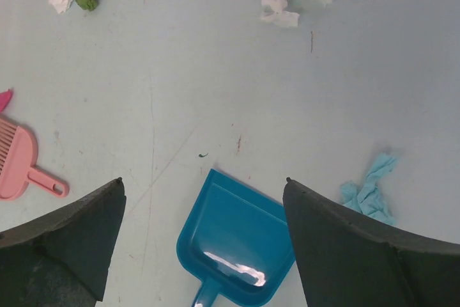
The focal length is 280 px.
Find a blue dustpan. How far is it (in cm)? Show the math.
Location: (233, 245)
Endpoints: (182, 228), (284, 277)
Apparent size = √((284 - 182)² + (277 - 228)²) = 113 px
True size ≈ 12.1 cm
Depth = focal length · true size / apparent size = 280 · 12.1 / 113 = 30.0 cm
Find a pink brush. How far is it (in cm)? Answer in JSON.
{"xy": [6, 171], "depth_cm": 43.4}
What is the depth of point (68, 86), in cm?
41.7
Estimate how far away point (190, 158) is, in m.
0.341
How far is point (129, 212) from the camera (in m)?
0.358
